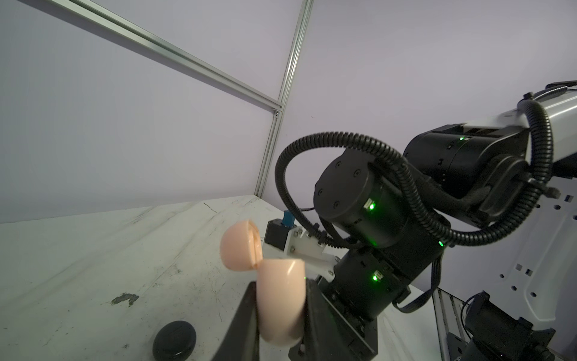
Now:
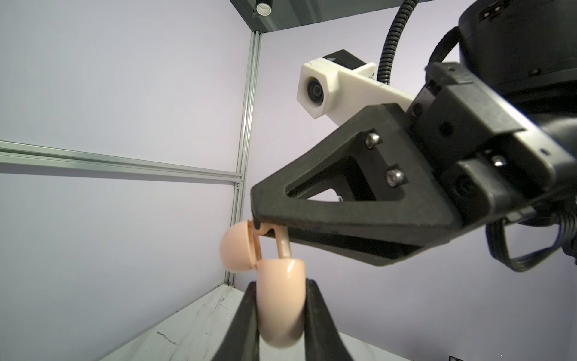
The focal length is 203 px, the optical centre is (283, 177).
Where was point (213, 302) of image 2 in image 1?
[244, 201]
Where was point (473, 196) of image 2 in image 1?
moved
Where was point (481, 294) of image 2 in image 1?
hidden
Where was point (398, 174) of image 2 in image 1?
moved
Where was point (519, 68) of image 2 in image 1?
moved
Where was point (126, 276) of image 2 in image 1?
[187, 155]
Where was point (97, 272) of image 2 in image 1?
[170, 143]
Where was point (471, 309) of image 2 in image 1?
[466, 254]
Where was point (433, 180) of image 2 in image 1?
moved
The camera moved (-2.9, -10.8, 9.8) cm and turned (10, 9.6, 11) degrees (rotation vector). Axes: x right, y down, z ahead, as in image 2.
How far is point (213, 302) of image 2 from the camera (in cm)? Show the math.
In image 1: (244, 201)
Lens distortion: small, but non-square pixels can throw off triangulation
Depth by eye ≈ 65.2 cm
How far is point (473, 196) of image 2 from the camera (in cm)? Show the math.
In image 1: it moved, so can't triangulate
Depth by eye ≈ 7.2 cm
